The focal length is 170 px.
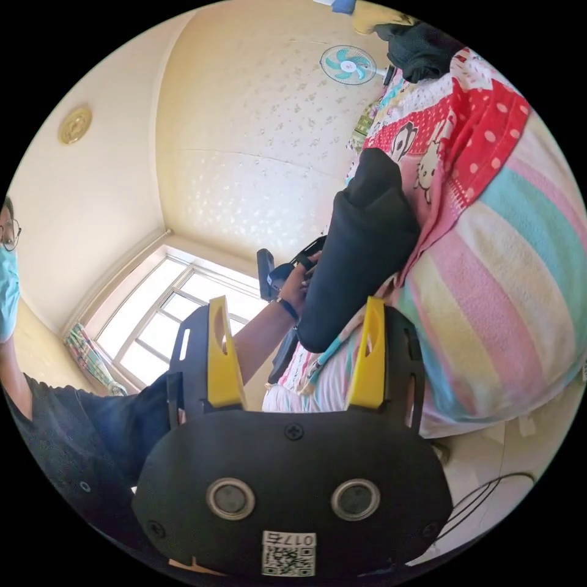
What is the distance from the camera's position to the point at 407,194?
0.583 feet

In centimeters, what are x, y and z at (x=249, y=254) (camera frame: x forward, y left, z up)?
(242.9, 65.5, 66.7)

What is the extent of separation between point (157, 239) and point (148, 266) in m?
0.466

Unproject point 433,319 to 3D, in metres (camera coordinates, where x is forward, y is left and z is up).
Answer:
(0.097, -0.099, -0.014)

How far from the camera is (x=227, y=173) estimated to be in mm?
1598

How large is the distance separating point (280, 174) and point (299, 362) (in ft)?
6.010

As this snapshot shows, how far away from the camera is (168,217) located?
7.288ft

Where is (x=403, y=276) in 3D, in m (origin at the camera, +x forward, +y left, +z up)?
(0.146, -0.107, 0.023)

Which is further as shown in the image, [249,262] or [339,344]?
[249,262]

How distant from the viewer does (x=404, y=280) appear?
0.146 metres

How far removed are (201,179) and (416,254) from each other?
98.73 inches

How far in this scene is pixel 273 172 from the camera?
151.6 cm

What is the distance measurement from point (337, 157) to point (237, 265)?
1857 millimetres

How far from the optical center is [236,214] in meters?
1.991

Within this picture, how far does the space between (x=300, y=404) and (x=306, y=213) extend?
187.8 cm

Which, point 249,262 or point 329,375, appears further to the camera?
point 249,262

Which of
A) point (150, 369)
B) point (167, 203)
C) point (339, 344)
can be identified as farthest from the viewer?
point (167, 203)

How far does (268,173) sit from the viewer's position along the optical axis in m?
1.531

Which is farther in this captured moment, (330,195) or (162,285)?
(162,285)

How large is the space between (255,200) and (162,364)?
7.208 feet

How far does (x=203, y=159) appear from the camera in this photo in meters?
1.471

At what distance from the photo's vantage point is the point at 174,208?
2077 millimetres

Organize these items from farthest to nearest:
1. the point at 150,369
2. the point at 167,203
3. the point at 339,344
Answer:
the point at 167,203
the point at 150,369
the point at 339,344
